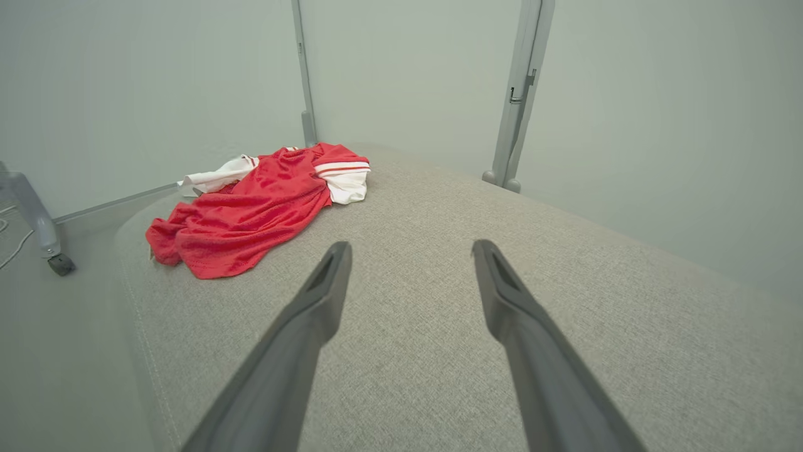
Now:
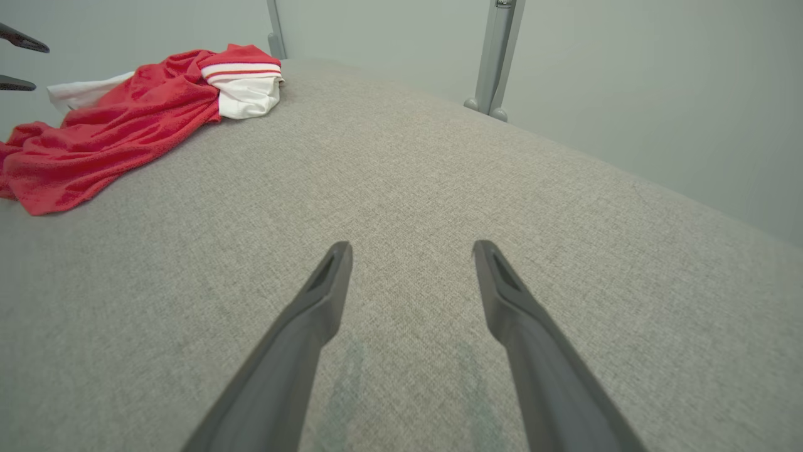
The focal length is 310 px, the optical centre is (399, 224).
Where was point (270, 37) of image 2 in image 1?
[303, 114]
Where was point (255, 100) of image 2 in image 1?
[355, 189]
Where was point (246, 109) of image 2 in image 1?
[350, 197]
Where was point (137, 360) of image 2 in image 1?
[353, 378]
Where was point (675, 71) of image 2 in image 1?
[659, 155]
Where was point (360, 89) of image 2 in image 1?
[421, 176]
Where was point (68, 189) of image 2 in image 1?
[236, 259]
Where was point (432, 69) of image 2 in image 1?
[454, 147]
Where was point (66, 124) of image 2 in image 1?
[198, 204]
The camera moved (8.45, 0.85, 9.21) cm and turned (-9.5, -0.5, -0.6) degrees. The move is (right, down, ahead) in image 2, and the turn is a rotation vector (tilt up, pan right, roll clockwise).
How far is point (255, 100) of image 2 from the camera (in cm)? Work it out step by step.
In image 1: (355, 189)
Lens distortion: small
With the camera's turn undone = (355, 189) rotated by (9.5, 0.5, 0.6) degrees = (357, 135)
Shift in x = 357 - 255 = 102 px
Pixels from centre = 357 - 399 = -42 px
Depth = (focal length · move right - pixels from centre · move ahead) / shift = (310 · 8.45 - (-42) · 9.21) / 102 = (2619.5 - (-386.82)) / 102 = 3006.32 / 102 = 29.5 cm
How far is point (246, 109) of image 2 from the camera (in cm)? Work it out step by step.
In image 1: (350, 197)
Lens distortion: small
With the camera's turn undone = (350, 197) rotated by (9.5, 0.5, 0.6) degrees = (352, 144)
Shift in x = 352 - 246 = 106 px
Pixels from centre = 352 - 399 = -47 px
Depth = (focal length · move right - pixels from centre · move ahead) / shift = (310 · 8.45 - (-47) · 9.21) / 106 = (2619.5 - (-432.87)) / 106 = 3052.37 / 106 = 28.8 cm
